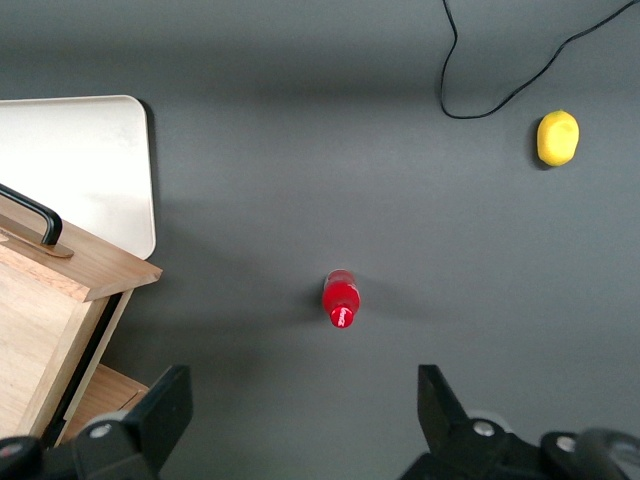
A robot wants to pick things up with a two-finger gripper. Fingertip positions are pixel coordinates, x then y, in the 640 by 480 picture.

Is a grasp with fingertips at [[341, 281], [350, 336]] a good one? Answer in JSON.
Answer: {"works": true}

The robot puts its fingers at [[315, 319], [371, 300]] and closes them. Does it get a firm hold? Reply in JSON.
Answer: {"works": true}

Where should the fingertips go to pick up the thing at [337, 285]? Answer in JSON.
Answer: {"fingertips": [[317, 305], [370, 310]]}

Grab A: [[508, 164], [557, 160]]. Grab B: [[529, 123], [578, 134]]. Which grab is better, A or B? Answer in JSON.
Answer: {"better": "B", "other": "finger_hits_object"}

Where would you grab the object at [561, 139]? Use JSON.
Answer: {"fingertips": [[540, 113], [553, 169]]}

